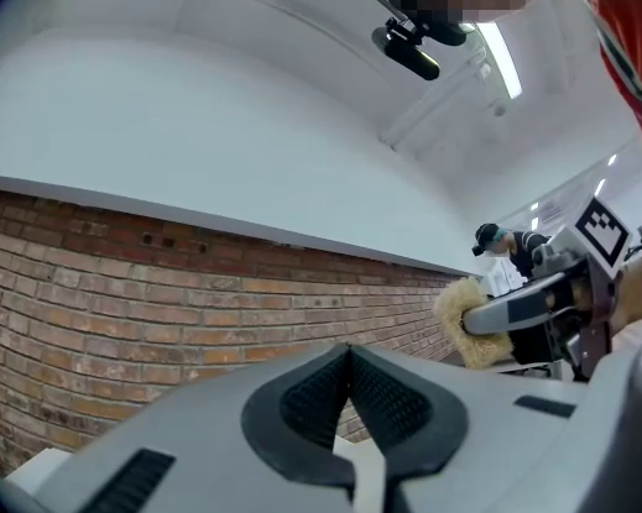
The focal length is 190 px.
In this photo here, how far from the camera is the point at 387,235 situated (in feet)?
3.441

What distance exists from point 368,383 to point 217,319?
2.037 ft

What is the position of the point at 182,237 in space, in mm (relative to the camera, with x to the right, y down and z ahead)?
(-496, -63, 600)

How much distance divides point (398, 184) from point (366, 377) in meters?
1.701

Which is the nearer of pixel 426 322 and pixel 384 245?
pixel 384 245

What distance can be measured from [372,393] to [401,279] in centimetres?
122.7

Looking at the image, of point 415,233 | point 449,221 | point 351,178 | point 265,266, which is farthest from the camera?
point 449,221

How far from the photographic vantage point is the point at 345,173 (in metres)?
1.073

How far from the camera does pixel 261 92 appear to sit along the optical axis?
976 millimetres

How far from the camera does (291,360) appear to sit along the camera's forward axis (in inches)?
3.52

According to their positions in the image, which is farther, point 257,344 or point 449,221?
point 449,221

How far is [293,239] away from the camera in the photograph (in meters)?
0.760

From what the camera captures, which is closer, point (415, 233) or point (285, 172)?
point (285, 172)

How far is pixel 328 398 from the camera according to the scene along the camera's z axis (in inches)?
3.32

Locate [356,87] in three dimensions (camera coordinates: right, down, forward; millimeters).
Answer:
(324, -1788, 1530)

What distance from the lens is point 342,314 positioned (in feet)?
2.744

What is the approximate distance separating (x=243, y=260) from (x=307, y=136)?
0.836 meters

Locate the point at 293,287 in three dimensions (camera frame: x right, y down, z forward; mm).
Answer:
(-112, 127, 764)

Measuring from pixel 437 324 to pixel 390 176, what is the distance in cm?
130.1

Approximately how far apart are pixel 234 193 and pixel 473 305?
72.0cm

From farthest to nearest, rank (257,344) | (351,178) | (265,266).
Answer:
(351,178) > (265,266) > (257,344)

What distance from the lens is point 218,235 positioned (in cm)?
67.6

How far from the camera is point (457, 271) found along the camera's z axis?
5.216 feet
